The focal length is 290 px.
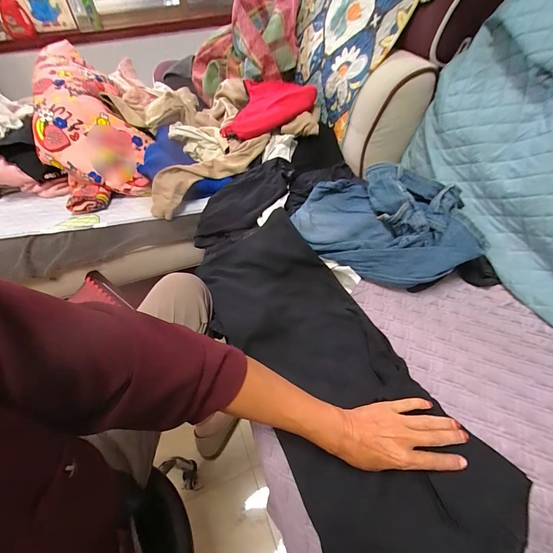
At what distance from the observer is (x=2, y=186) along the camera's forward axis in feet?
2.93

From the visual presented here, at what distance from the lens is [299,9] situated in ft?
3.35

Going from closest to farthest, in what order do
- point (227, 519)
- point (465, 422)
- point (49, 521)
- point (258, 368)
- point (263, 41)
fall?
point (49, 521) → point (258, 368) → point (465, 422) → point (227, 519) → point (263, 41)

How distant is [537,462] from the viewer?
0.42 metres

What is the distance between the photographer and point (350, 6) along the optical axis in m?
0.79

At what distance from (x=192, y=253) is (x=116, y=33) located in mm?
2242

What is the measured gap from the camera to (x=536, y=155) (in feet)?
1.78

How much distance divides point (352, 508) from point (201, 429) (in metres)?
0.44

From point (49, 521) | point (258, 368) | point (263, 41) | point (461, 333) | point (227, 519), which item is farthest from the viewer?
point (263, 41)

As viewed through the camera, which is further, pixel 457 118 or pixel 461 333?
pixel 457 118

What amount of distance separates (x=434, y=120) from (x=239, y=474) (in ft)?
3.32

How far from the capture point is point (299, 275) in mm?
620

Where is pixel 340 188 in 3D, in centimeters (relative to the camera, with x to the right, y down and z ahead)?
(14.5, -20.1, 65.5)

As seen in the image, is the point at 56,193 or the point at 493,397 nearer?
the point at 493,397

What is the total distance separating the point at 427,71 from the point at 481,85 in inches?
4.72

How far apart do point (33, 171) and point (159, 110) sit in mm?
447

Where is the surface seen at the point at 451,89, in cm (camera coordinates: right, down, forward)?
(38.8, -41.5, 64.0)

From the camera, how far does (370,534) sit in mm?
397

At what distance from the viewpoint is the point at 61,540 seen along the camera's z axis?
233 millimetres

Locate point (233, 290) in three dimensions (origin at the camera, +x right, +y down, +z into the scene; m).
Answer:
(-0.094, 0.030, 0.619)

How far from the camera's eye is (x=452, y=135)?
654 mm

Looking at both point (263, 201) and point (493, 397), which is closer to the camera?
point (493, 397)

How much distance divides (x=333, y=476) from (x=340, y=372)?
5.86 inches
